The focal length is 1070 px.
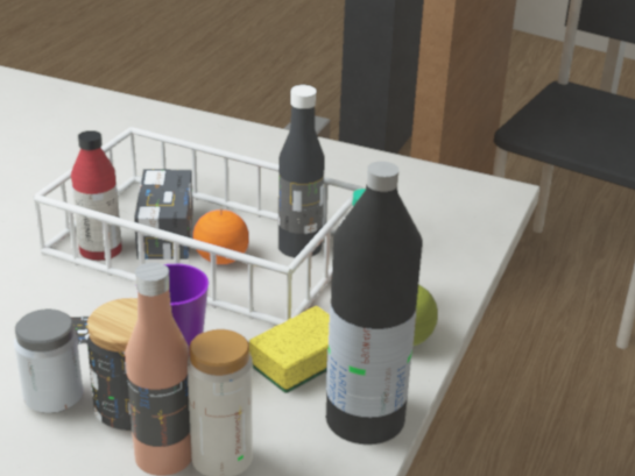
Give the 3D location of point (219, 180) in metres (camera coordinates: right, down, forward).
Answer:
(-0.145, -0.085, 1.598)

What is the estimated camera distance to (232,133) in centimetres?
173.0

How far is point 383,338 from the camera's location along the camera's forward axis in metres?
1.056

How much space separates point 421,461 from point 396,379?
119.4cm

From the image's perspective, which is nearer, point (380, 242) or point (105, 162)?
point (380, 242)

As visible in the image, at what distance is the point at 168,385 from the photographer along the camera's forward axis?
1.027m

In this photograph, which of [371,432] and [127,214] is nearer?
[371,432]

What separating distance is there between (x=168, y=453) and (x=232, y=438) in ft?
0.232

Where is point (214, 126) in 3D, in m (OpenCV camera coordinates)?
(-0.166, -0.182, 1.748)

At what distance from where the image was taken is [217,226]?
4.506ft

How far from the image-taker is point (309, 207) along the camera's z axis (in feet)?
4.555

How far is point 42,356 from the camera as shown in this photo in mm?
1116

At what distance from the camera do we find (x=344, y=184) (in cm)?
142.3

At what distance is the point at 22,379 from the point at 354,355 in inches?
14.07

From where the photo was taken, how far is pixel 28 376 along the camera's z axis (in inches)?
44.59

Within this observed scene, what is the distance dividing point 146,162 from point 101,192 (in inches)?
11.27
